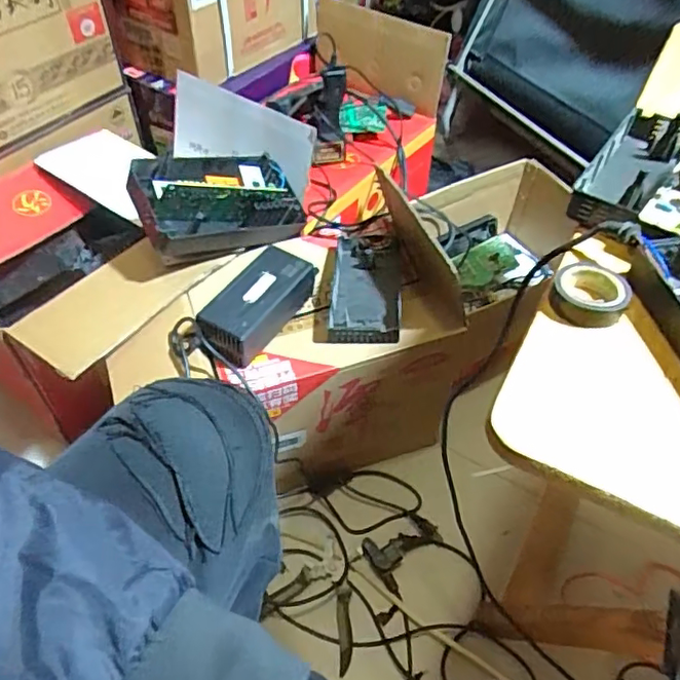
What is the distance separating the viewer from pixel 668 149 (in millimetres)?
507

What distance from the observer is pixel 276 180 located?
858mm

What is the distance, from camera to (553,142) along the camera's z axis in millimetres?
1258

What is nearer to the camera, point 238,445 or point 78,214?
point 238,445

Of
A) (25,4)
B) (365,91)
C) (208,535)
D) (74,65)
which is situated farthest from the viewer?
(365,91)

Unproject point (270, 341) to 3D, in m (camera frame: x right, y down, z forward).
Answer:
(-0.088, 0.002, 0.762)

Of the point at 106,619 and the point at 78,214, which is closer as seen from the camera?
the point at 106,619

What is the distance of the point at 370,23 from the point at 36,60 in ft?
1.798

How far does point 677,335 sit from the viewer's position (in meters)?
0.385

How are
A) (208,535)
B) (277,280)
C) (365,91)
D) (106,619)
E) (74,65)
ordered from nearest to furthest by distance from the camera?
(106,619) < (208,535) < (277,280) < (74,65) < (365,91)

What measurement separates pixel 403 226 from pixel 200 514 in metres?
0.566

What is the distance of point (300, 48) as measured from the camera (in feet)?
3.698

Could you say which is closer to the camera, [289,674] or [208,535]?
[289,674]

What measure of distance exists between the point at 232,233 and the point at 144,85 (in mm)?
475

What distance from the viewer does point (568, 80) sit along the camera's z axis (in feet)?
3.612

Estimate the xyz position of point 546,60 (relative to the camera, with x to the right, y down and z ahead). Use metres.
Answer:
(0.380, -0.514, 1.105)

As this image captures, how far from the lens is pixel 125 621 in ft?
0.874

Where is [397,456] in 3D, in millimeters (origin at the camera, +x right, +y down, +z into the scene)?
(90, 185, 956)

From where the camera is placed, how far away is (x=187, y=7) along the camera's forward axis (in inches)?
35.80

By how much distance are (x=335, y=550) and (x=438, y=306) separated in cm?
37.4

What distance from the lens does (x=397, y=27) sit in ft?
3.439

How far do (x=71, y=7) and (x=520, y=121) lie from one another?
85.7 cm

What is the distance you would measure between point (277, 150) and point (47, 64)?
0.380 metres
